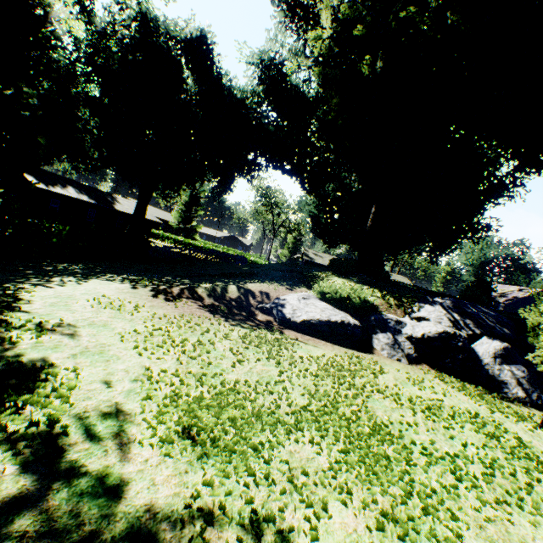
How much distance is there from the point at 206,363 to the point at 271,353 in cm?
222

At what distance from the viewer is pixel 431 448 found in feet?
16.6

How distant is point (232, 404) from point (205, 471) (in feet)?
4.79

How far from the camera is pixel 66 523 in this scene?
7.30ft

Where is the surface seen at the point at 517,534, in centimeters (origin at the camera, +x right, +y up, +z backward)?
(318, -340, -351)

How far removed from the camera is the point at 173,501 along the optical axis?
2672 mm

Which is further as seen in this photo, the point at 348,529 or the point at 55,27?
the point at 55,27

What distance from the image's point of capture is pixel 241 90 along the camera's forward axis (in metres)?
31.0

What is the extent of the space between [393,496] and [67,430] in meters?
4.08

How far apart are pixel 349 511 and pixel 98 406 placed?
3402mm

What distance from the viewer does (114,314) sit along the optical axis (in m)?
7.09

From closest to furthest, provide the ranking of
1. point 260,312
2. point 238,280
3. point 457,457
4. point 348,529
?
point 348,529
point 457,457
point 260,312
point 238,280

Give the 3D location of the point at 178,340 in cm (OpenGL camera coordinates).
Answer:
(-226, -168, -660)

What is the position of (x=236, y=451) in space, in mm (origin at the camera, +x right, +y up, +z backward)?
(-454, -2323, -3498)

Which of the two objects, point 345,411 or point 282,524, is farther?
point 345,411

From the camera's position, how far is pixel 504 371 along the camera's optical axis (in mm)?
10289

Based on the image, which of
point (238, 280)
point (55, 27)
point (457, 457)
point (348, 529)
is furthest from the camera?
point (55, 27)

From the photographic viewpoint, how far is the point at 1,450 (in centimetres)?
265

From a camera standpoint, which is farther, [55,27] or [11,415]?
[55,27]

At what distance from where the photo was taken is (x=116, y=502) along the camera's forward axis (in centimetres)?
251

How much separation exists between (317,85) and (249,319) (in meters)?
26.4

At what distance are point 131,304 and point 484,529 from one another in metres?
8.77

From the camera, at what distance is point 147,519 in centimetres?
244
